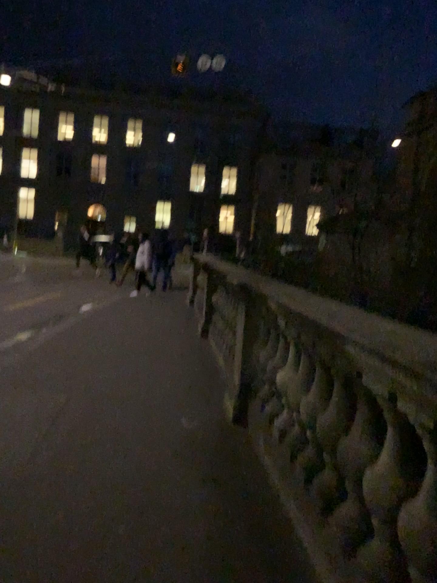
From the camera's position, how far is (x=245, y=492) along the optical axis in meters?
2.71

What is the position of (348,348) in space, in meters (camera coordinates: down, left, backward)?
(0.20, -0.41, -1.53)

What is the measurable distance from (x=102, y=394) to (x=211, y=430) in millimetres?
1217

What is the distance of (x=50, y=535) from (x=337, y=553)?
4.22 ft

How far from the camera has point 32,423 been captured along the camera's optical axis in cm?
362

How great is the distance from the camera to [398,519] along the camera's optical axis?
1.38 m

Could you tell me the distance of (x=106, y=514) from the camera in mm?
2424

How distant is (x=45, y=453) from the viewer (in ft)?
10.3

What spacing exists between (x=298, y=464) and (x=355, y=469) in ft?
2.22

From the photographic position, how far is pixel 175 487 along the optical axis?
8.96 feet

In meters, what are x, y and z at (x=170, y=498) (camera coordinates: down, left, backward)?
(1.14, 0.25, -2.60)

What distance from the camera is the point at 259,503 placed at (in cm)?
260

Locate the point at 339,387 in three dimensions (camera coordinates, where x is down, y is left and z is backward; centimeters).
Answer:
(44, -52, -209)

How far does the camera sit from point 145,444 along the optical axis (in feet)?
10.9

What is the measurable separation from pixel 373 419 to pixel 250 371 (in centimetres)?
189

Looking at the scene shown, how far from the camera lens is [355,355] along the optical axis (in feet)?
4.95
